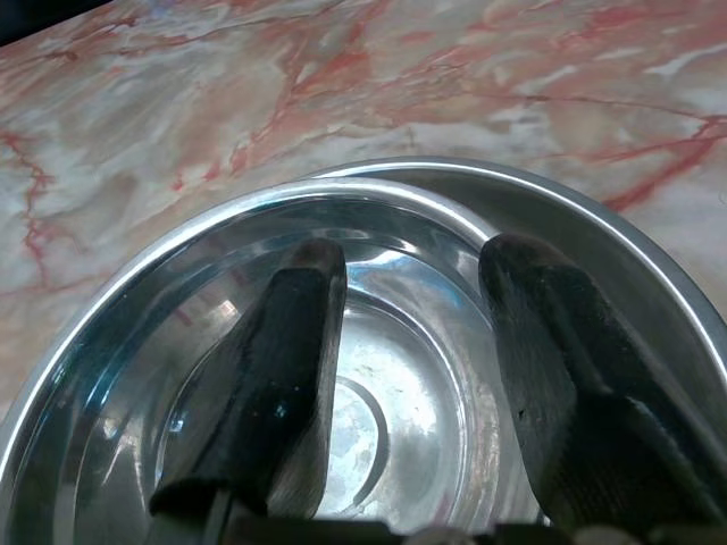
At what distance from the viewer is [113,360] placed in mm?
154

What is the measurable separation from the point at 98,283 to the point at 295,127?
152 mm

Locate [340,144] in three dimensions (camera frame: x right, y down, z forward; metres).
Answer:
(-0.012, -0.074, 0.271)

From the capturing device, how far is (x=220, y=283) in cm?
17.3

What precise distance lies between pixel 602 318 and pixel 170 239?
141 mm

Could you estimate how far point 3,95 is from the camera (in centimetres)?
52.1

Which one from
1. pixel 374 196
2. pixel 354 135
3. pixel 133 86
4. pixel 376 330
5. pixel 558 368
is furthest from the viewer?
pixel 133 86

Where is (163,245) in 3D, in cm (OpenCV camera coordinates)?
(-6.9, -0.8, 15.9)

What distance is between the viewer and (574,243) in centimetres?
15.4

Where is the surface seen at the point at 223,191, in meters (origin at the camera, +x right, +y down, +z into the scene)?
(-0.083, -0.047, 0.273)

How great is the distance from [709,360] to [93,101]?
502 millimetres

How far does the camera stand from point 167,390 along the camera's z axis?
16.2 centimetres

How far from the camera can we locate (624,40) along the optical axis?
0.266 meters

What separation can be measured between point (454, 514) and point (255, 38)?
430mm

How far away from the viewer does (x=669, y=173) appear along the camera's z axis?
0.194 meters

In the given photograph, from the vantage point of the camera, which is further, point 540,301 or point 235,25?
point 235,25

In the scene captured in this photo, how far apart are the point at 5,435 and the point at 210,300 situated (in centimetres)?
7.1

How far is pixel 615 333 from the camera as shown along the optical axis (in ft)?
0.204

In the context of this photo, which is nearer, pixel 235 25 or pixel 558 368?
pixel 558 368

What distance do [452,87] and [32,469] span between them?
272 millimetres

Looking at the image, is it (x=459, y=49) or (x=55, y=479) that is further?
(x=459, y=49)

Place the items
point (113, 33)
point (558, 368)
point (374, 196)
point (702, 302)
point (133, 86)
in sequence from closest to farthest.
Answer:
1. point (558, 368)
2. point (702, 302)
3. point (374, 196)
4. point (133, 86)
5. point (113, 33)

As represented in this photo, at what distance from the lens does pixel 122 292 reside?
15.2cm
